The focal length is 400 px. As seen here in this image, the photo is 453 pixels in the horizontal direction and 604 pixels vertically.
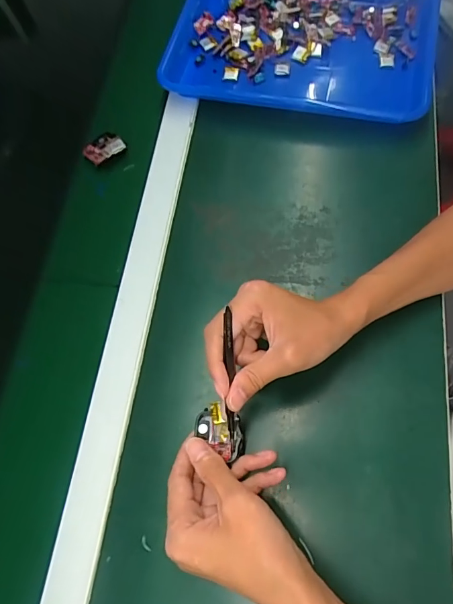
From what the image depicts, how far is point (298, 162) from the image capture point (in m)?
0.496

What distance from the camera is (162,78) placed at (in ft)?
1.756

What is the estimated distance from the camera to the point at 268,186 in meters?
0.483

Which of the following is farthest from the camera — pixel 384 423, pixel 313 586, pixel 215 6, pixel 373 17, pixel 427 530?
pixel 215 6

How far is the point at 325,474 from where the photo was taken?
0.342m

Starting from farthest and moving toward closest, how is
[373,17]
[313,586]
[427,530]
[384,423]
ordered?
[373,17]
[384,423]
[427,530]
[313,586]

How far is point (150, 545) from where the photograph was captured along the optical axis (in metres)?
0.339

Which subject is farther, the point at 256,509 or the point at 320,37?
the point at 320,37

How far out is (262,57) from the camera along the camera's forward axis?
55.8cm

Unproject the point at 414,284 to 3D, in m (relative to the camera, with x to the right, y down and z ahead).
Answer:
(0.174, -0.014, 0.349)

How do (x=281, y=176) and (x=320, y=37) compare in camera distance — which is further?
(x=320, y=37)

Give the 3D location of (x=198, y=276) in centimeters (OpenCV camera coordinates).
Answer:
(-2.3, -2.4, 44.3)

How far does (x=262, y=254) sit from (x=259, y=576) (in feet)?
1.007

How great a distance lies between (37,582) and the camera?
404 mm

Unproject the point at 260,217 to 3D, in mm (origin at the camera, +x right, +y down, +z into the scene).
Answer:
(44, -93, 467)

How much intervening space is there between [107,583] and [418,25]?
2.418 ft

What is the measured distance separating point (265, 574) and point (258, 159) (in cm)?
43.5

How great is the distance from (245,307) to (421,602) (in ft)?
0.890

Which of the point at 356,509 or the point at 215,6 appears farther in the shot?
the point at 215,6

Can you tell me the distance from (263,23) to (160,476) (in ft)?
1.945

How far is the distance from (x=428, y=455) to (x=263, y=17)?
59.9 centimetres

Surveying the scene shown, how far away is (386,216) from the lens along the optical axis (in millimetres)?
453

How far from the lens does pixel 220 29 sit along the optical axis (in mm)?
592
